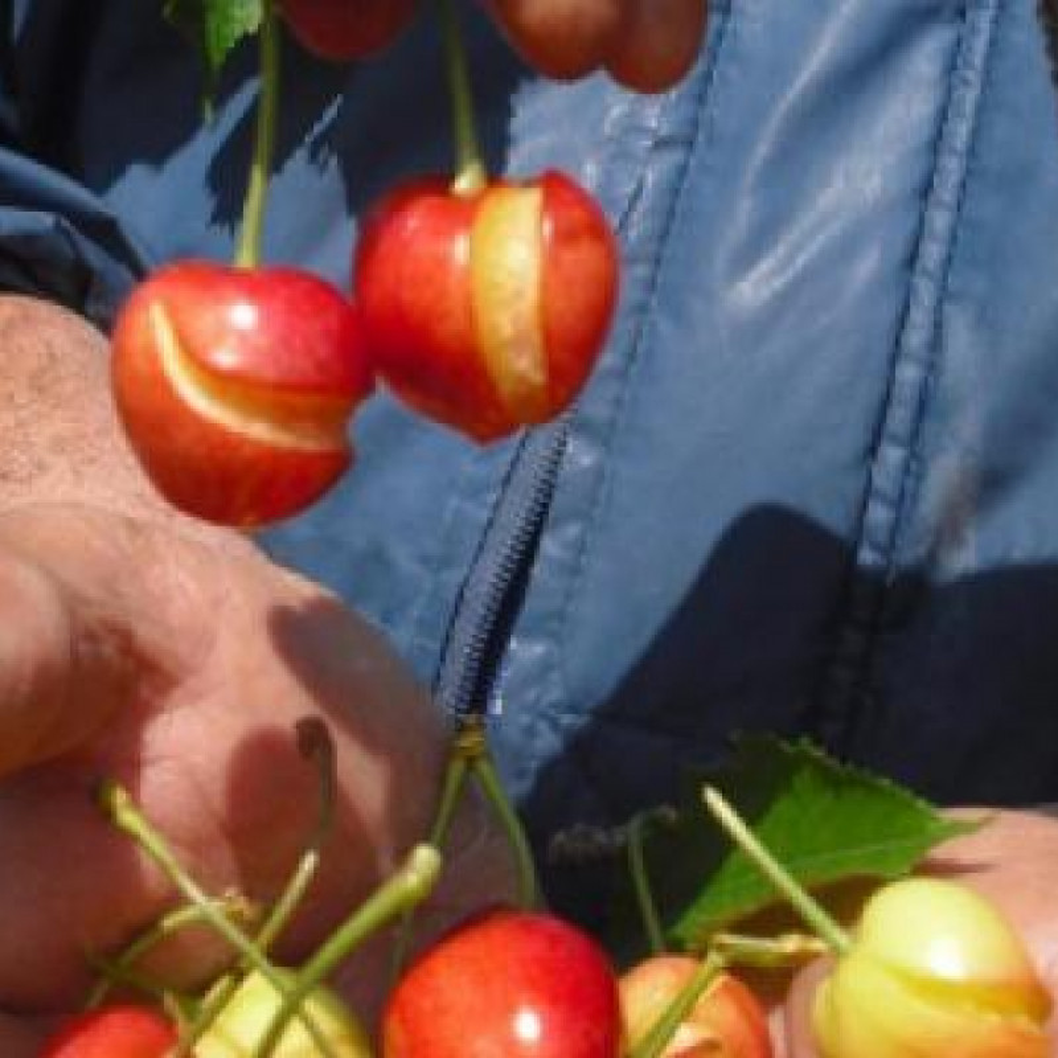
<question>Please identify which of the jacket zipper and the red cherry @ (486, 299) is nearest the camera.</question>
<answer>Closer: the red cherry</answer>
<question>What would you say the width of the red cherry @ (486, 299) is? Report lengths in centimeters.</question>
<answer>I'd put it at 2.6 cm.</answer>
<question>What is the depth value of the cherry stem @ (438, 843)? Report lengths in centimeters.</question>
<answer>About 40.8 cm from the camera.</answer>
